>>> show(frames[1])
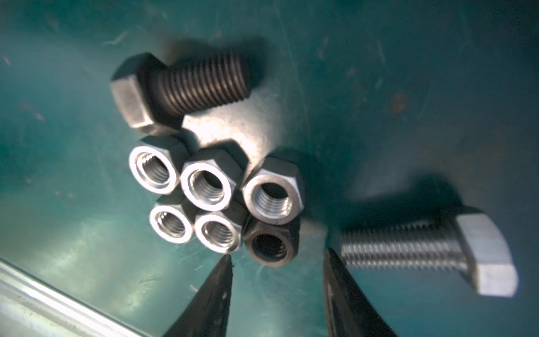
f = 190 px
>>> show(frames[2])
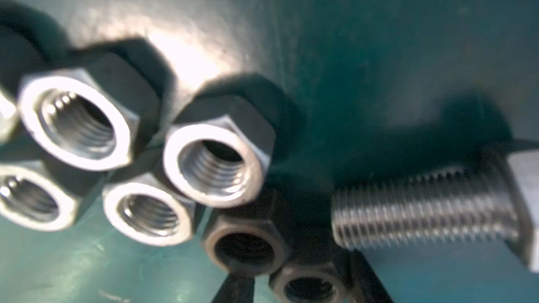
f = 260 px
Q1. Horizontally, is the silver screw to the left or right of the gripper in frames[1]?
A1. right

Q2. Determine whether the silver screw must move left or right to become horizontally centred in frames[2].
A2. left

